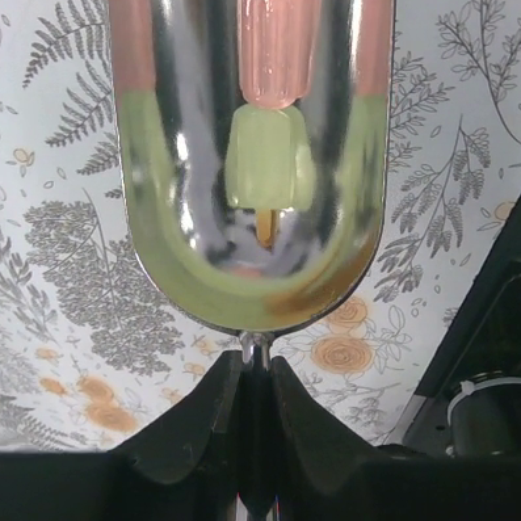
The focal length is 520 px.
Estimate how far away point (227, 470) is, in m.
0.09
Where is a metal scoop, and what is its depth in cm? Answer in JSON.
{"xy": [252, 79], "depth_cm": 10.0}
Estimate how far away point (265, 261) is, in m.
0.11
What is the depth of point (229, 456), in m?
0.09
